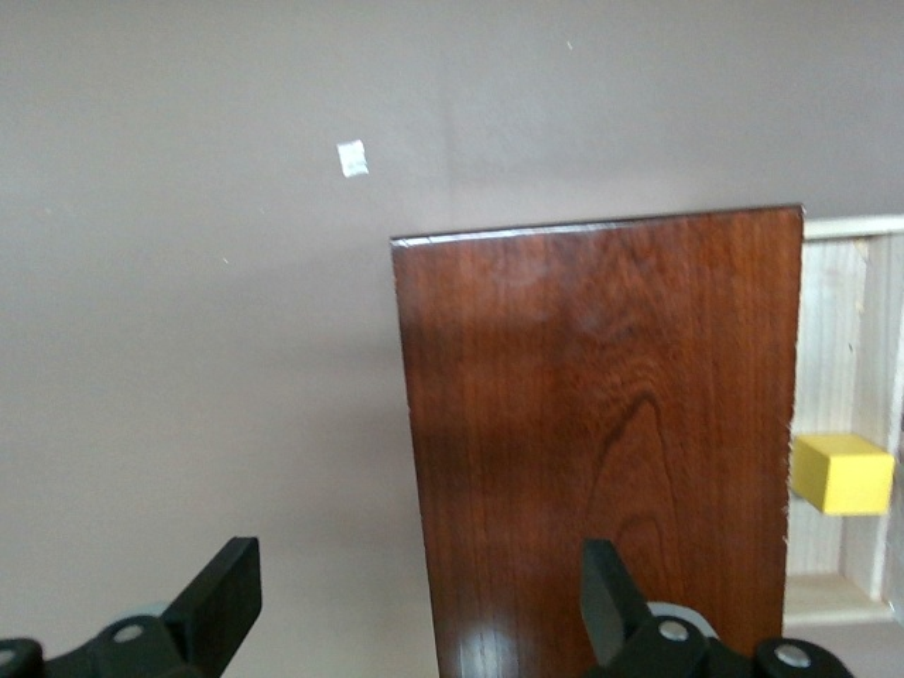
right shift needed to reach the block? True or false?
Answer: True
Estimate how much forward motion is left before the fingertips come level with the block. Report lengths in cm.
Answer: Something like 24.7 cm.
